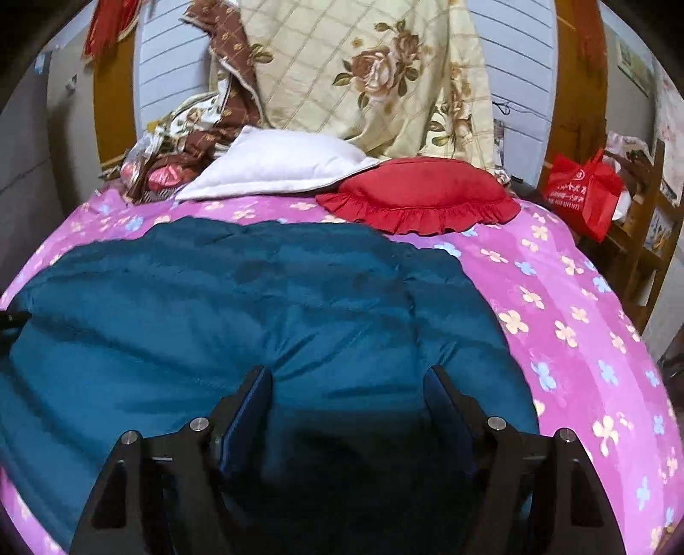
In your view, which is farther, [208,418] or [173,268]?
[173,268]

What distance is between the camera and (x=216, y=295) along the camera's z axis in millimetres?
130

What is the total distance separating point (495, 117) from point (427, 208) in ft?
2.462

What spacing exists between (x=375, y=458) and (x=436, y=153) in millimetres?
762

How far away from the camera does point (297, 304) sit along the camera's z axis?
0.133 meters

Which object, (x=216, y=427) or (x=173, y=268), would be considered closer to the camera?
(x=216, y=427)

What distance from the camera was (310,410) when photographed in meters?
0.103

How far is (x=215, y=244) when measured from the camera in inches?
7.01

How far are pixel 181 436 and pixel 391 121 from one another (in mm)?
863

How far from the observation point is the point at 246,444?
0.250 feet

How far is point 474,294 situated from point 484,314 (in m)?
0.020

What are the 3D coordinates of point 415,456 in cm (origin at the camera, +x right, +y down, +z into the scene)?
(2.7, 5.9, 8.6)

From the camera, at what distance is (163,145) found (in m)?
0.589

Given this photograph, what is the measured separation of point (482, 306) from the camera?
0.144 metres

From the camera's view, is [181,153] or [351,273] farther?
[181,153]

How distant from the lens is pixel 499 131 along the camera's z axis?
2.348 ft

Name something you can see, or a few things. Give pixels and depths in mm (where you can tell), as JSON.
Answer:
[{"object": "red bag", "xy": [585, 192]}, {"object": "red frilled cushion", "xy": [418, 192], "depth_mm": 393}, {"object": "white pillow", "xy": [278, 167], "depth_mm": 462}, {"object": "beige floral quilt", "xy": [375, 73]}]

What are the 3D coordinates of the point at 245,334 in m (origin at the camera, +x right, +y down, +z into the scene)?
(-0.046, 0.014, 0.117)
